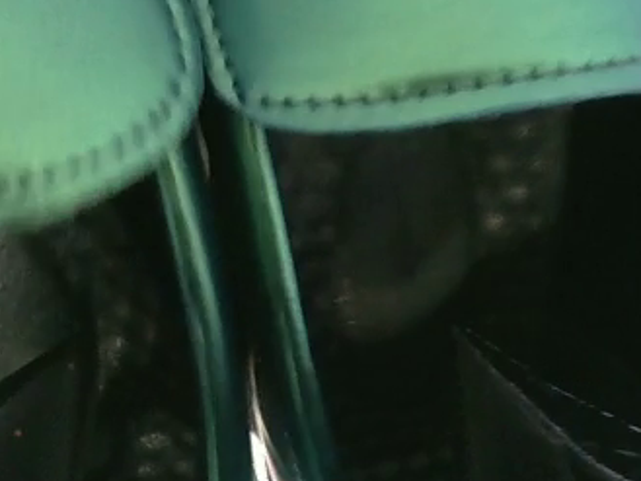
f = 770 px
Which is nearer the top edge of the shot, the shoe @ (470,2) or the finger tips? the shoe @ (470,2)
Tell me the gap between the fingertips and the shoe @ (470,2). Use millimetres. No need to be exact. 87
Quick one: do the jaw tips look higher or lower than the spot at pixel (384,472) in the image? higher
